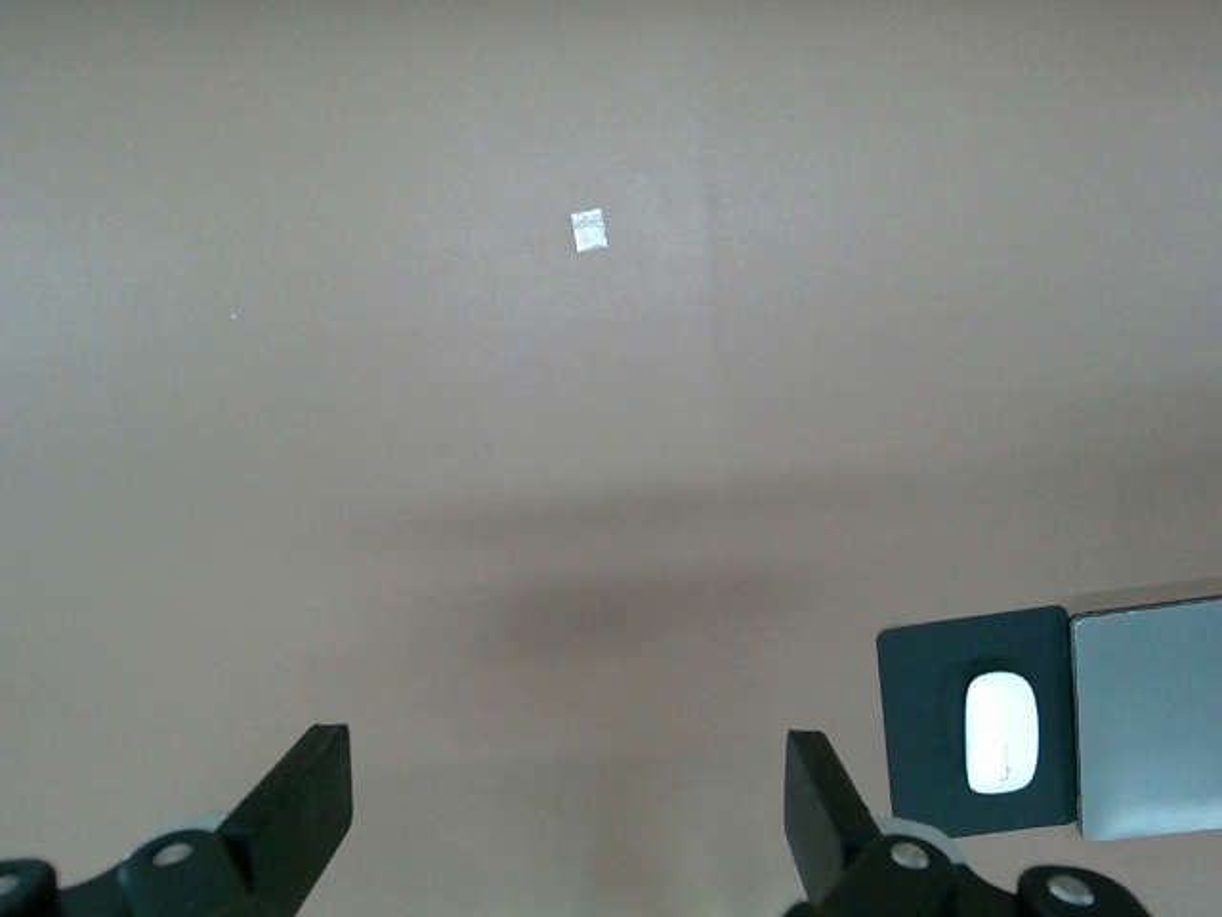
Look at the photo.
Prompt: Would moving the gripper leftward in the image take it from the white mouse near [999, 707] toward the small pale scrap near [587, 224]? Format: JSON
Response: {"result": "yes"}

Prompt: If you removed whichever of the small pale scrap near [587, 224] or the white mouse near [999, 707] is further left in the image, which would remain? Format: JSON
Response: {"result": "the white mouse"}

